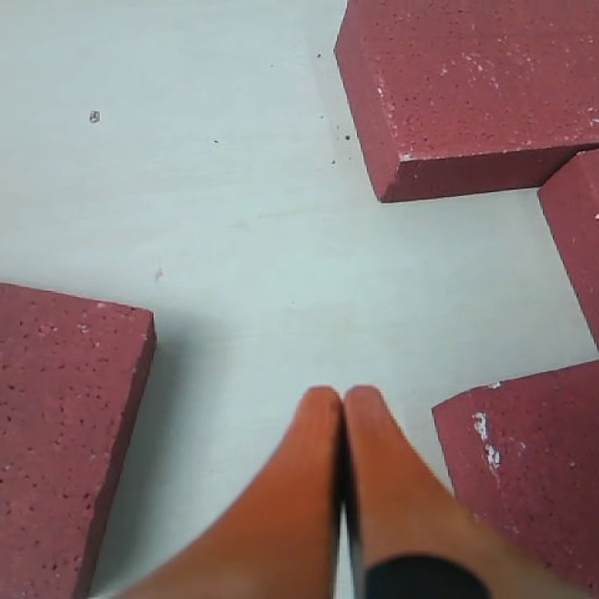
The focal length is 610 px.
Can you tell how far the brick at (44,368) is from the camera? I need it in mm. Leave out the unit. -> 254
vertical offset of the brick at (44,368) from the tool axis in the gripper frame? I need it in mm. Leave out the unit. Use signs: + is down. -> +55
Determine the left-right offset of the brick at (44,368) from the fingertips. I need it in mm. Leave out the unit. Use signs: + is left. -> +121
